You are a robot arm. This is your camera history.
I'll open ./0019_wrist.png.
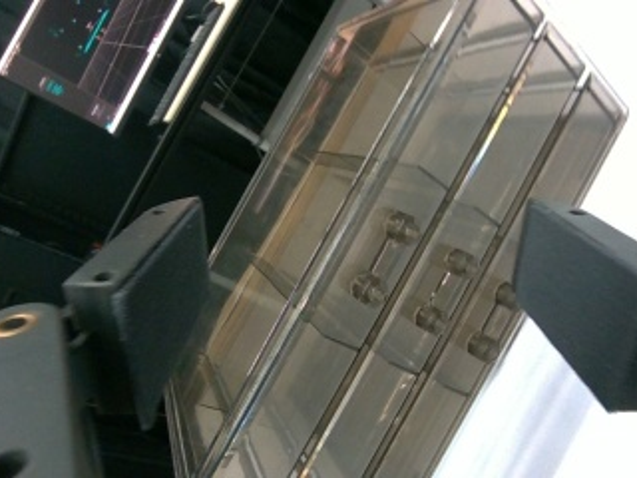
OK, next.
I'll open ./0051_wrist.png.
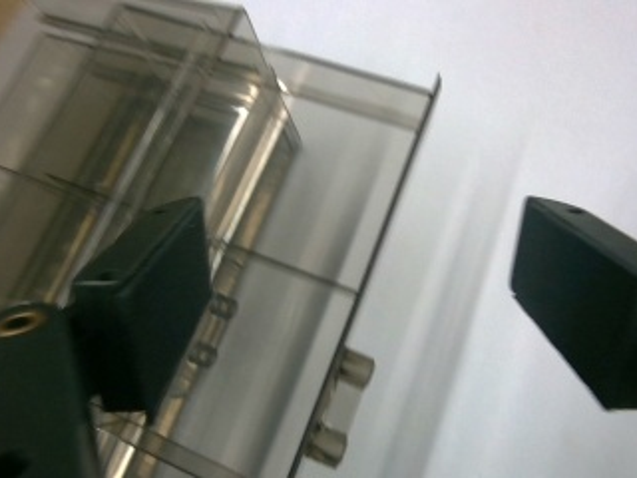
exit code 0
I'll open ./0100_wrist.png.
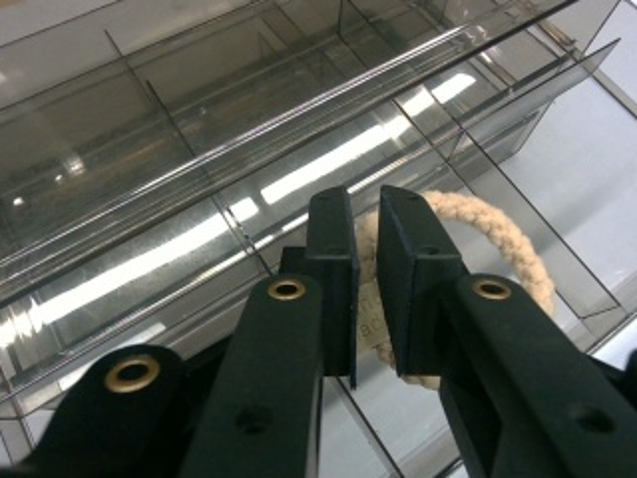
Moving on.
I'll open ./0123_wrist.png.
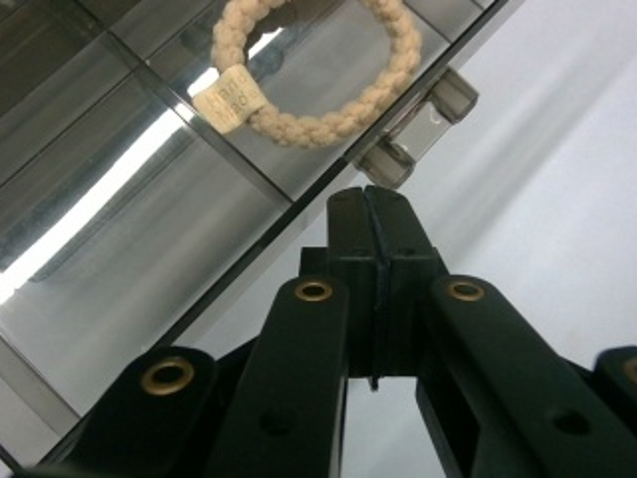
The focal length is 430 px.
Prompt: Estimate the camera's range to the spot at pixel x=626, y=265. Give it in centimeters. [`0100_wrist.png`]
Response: I'd say 20.3 centimetres.

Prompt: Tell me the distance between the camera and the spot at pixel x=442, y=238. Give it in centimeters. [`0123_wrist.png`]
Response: About 18.5 centimetres from the camera.

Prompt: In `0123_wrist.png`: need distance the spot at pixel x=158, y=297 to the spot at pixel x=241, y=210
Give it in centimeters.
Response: Looks like 5.0 centimetres.

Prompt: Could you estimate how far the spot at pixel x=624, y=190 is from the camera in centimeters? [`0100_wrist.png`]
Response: 22.1 centimetres, roughly.

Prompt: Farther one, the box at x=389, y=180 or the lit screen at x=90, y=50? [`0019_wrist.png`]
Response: That would be the lit screen.

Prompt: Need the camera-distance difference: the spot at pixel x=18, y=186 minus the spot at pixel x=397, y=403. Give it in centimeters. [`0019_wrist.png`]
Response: The spot at pixel x=18, y=186 sits 115.9 centimetres further back.

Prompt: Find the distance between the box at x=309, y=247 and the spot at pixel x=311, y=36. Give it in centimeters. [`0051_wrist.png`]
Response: I get 14.2 centimetres.

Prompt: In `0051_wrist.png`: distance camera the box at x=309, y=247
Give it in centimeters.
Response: It's roughly 24.0 centimetres from the lens.

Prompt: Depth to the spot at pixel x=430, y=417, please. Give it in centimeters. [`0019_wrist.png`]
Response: About 19.1 centimetres.

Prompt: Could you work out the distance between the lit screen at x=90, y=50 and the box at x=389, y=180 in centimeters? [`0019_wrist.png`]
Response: Approximately 149.2 centimetres.

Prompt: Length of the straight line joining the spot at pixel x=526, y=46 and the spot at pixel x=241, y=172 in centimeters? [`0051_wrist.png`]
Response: Estimated: 18.5 centimetres.

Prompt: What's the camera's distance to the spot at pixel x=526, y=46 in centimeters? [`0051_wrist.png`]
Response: It's roughly 25.1 centimetres from the lens.

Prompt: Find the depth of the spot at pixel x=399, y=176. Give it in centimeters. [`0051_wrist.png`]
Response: Somewhere near 24.1 centimetres.

